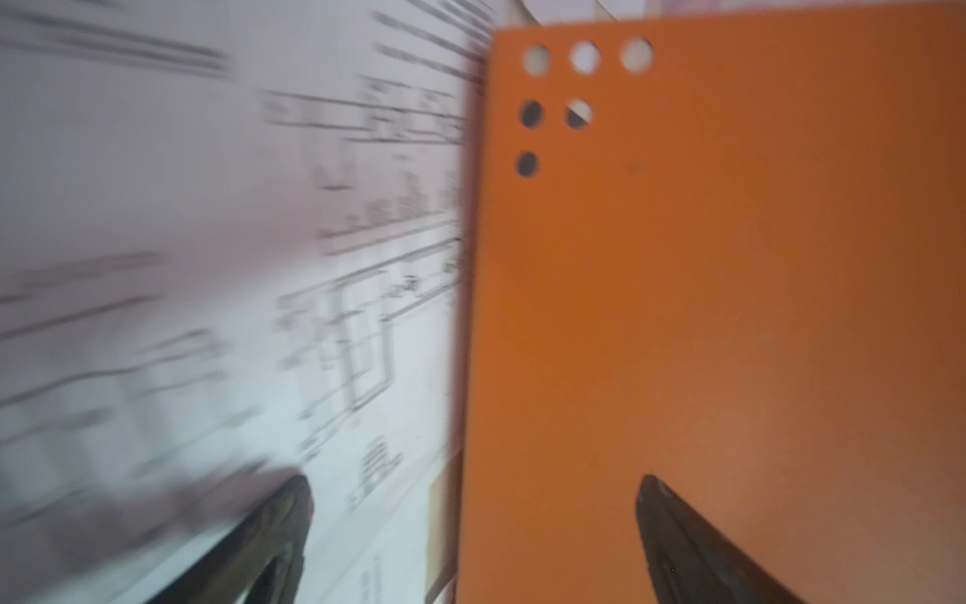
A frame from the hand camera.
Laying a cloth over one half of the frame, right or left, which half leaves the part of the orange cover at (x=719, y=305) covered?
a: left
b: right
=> b
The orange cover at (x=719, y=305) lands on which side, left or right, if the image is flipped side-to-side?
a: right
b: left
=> b
